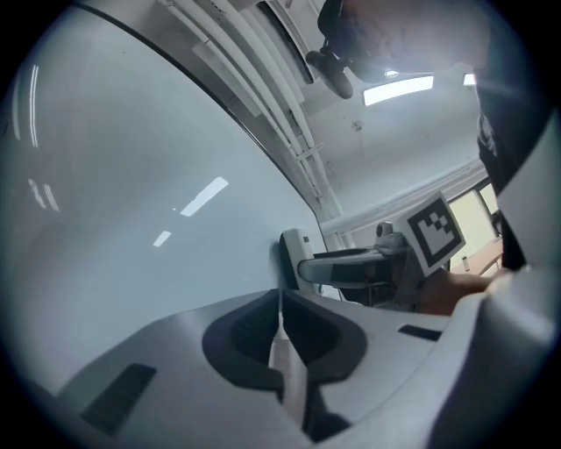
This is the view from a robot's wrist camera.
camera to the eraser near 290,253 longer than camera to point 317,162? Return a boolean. False
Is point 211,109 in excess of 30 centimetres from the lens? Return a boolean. False
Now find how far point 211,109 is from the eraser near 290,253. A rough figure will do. 26 centimetres
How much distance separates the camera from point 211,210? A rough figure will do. 11 centimetres
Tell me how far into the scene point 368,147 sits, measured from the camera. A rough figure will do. 211 centimetres
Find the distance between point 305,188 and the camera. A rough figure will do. 257 centimetres
